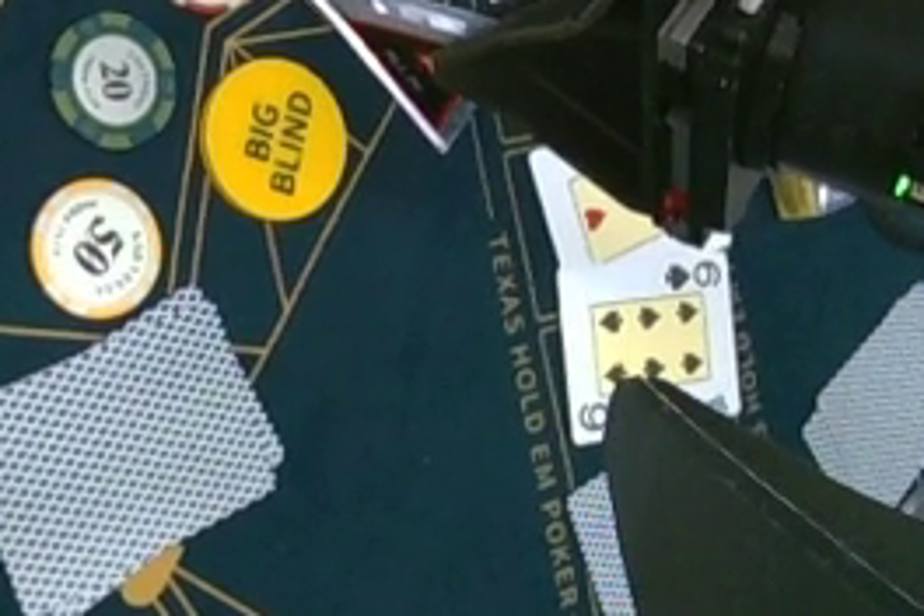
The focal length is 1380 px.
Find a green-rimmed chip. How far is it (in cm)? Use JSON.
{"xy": [106, 61], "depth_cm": 40.1}
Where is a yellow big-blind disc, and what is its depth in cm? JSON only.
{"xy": [271, 131], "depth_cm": 42.5}
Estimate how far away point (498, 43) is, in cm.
38.5
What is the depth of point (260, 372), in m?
0.422
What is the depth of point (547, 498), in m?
0.476
